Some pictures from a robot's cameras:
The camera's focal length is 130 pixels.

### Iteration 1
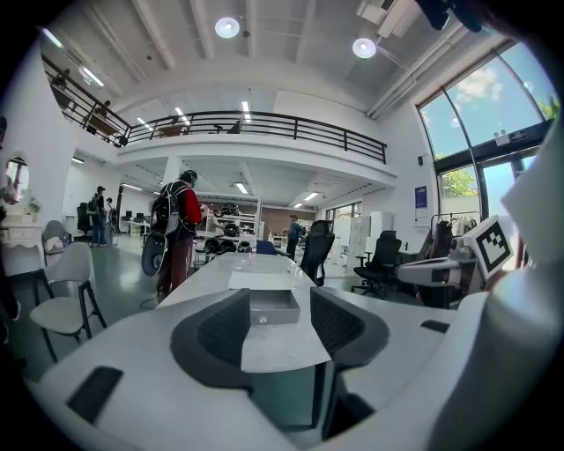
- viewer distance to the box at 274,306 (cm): 45
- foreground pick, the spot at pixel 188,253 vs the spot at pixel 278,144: spot at pixel 188,253
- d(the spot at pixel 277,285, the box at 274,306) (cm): 8
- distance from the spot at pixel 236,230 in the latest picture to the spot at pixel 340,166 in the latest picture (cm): 253
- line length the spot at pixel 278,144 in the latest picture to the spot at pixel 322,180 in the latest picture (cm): 188

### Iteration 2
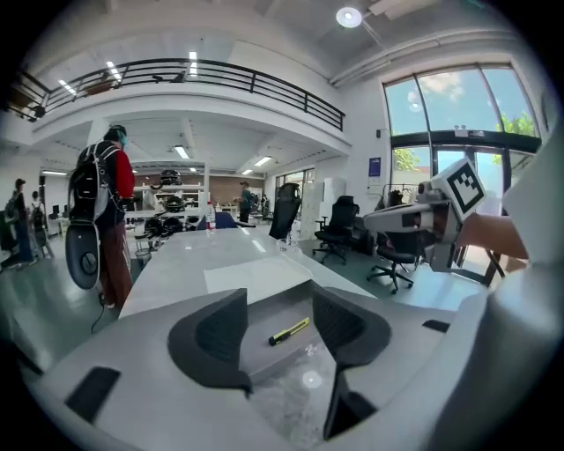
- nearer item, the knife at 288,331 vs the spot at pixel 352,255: knife at 288,331
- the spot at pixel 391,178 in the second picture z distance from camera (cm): 244
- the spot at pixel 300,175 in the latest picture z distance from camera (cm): 487
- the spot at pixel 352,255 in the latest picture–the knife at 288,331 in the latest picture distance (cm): 262
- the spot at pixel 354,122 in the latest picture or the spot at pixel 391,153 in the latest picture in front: spot at pixel 391,153 in the latest picture
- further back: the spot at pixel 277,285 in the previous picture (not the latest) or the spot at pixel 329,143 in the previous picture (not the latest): spot at pixel 329,143 in the previous picture (not the latest)
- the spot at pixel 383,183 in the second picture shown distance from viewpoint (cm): 239
